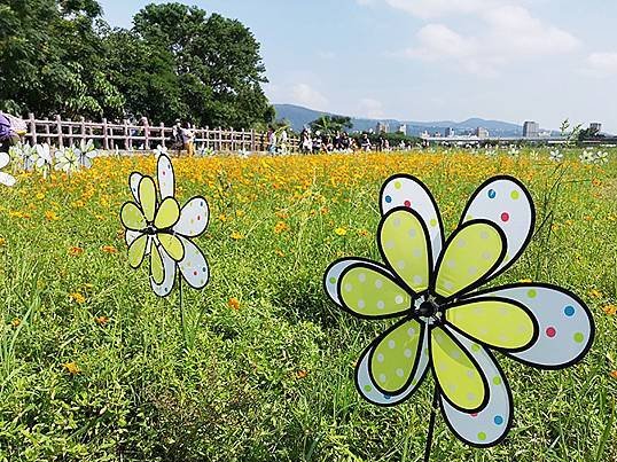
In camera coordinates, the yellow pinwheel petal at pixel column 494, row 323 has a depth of 109.7 centimeters.
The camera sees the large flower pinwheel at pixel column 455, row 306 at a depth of 113.2 centimeters.
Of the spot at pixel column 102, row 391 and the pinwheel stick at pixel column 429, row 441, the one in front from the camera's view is the pinwheel stick at pixel column 429, row 441.
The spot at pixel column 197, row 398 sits 139.2 centimeters from the camera.
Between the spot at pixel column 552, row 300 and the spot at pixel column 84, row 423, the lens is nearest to the spot at pixel column 552, row 300.
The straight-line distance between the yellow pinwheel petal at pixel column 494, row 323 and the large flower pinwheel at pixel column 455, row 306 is 7.3 centimeters.
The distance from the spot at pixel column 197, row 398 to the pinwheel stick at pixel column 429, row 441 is 50.3 centimeters.
